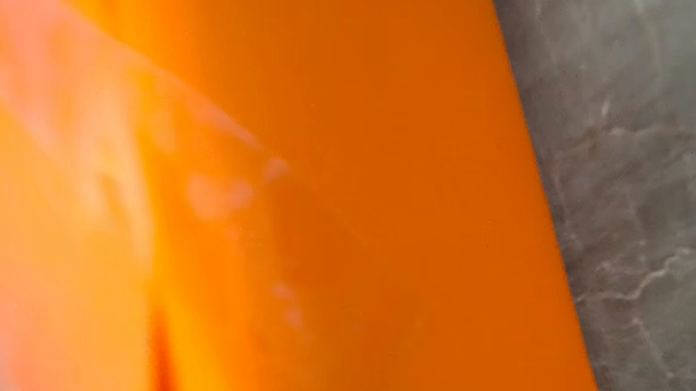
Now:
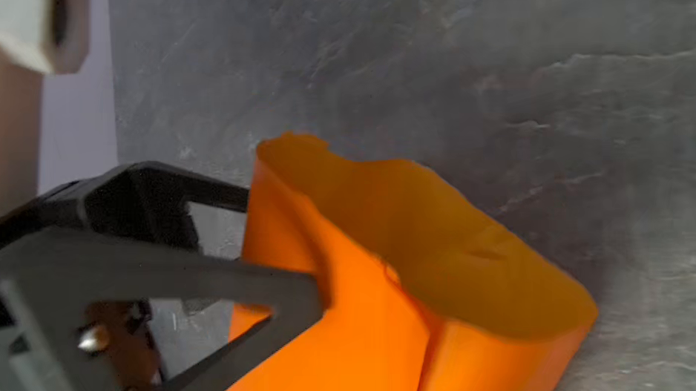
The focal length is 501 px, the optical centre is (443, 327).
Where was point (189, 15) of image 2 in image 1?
out of view
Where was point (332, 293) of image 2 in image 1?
moved
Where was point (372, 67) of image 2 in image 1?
out of view
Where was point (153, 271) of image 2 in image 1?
moved
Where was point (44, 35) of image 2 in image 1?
out of view
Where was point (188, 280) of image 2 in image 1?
moved
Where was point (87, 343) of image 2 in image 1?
out of view
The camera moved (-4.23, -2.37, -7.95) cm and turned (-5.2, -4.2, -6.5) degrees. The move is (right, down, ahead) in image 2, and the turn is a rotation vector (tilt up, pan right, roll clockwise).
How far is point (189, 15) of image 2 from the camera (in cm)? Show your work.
In image 1: out of view, so can't triangulate
Depth ≈ 42.7 cm
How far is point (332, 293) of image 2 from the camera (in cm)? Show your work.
In image 1: it moved, so can't triangulate
Depth ≈ 16.9 cm
